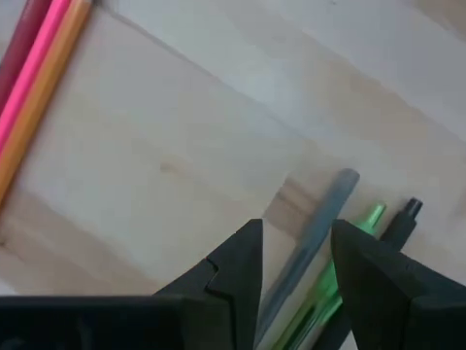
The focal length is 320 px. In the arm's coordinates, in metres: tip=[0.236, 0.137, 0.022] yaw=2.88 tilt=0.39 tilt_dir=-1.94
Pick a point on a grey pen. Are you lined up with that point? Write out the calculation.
Grey pen: at (316, 232)
Going straight down, the gripper lands at: (287, 219)
Gap right in the image ≈ 0.014 m
Gap up in the image ≈ -0.007 m
Image right, in the arm's axes = (cos(yaw), sin(yaw)) = (cos(2.88), sin(2.88)) = (-0.966, 0.259)
Image up, in the arm's axes = (-sin(yaw), cos(yaw)) = (-0.259, -0.966)
Move = gap right · image right + gap up · image up = 0.014 · (-0.966, 0.259) + (-0.007) · (-0.259, -0.966) = (-0.012, 0.010) m
New position = tip + move = (0.236, 0.137) + (-0.012, 0.010) = (0.224, 0.147) m
Length of the move = √((-0.012)² + 0.010²) = 0.016 m
Lined up (within 0.02 m)? 0.016 < 0.02, so yes
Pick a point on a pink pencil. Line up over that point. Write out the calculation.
Pink pencil: at (0, 134)
Going straight down, the gripper lands at: (287, 219)
Gap right in the image ≈ -0.129 m
Gap up in the image ≈ 0.039 m
Image right, in the arm's axes = (cos(yaw), sin(yaw)) = (cos(2.88), sin(2.88)) = (-0.966, 0.259)
Image up, in the arm's axes = (-sin(yaw), cos(yaw)) = (-0.259, -0.966)
Move = gap right · image right + gap up · image up = -0.129 · (-0.966, 0.259) + 0.039 · (-0.259, -0.966) = (0.115, -0.071) m
New position = tip + move = (0.236, 0.137) + (0.115, -0.071) = (0.351, 0.066) m
Length of the move = √(0.115² + (-0.071)²) = 0.135 m
Lined up already (within 0.02 m)? 0.135 ≥ 0.02, so no
